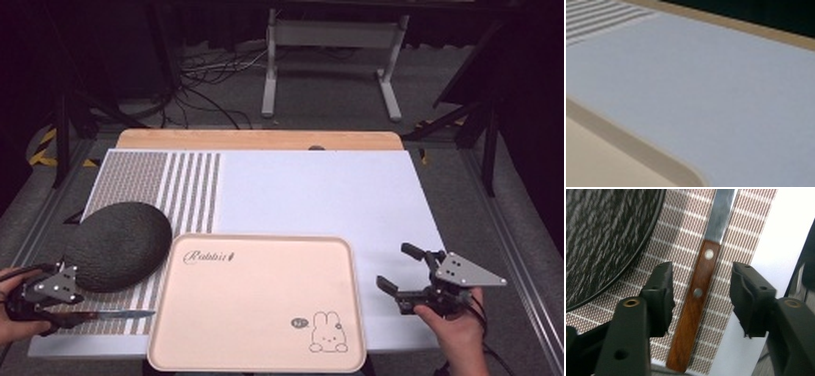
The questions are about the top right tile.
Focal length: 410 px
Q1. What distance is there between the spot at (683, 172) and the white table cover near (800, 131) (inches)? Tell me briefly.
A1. ~4.7 inches

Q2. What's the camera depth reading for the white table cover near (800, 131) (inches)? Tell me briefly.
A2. 12.8 inches.

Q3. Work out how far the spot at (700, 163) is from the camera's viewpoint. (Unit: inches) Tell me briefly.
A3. 10.9 inches or so.

